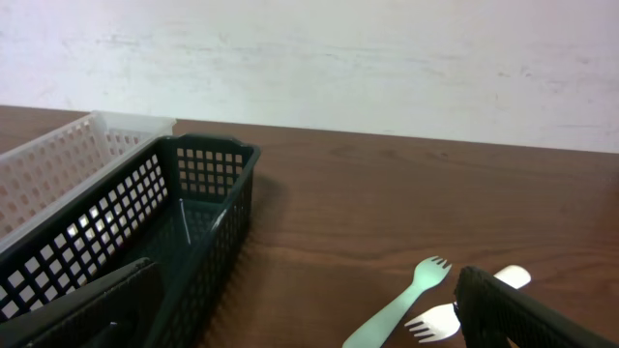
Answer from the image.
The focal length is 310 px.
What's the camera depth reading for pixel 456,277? Seen from the camera, pixel 456,277 lies at a depth of 12.3 in.
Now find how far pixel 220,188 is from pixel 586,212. The distance separating pixel 586,212 and pixel 220,188 is roughly 19.1 in.
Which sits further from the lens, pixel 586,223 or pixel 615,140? Depth comparison of pixel 615,140 and pixel 586,223: the farther is pixel 615,140.
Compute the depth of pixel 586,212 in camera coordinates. Looking through the camera, pixel 586,212 is about 16.4 in away.
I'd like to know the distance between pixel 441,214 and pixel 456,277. Pixel 441,214 and pixel 456,277 are 4.1 in apart.
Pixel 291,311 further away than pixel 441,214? no
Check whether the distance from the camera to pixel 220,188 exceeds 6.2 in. yes
